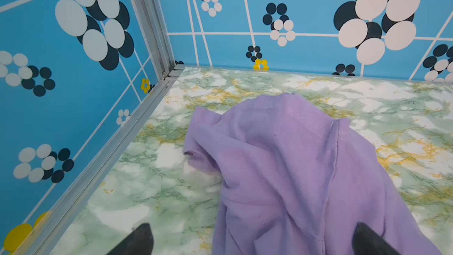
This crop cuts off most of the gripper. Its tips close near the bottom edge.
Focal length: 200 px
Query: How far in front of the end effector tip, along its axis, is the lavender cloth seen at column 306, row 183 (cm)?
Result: 8.2 centimetres
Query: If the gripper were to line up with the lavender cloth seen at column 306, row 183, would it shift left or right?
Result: right
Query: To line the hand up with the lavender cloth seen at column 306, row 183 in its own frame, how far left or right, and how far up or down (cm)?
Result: right 5.4 centimetres / down 4.8 centimetres
